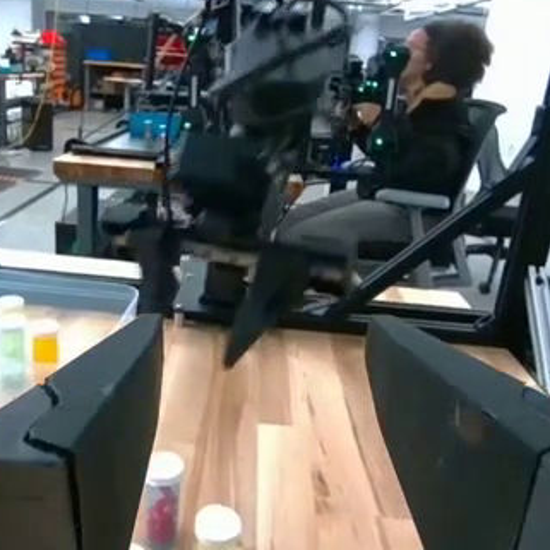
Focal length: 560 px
- offset fingertips→the large white cap at (215,521), gripper frame, all three axes
[A] left by 2cm; up by 21cm; forward by 15cm
[B] left by 2cm; down by 21cm; forward by 15cm
- B
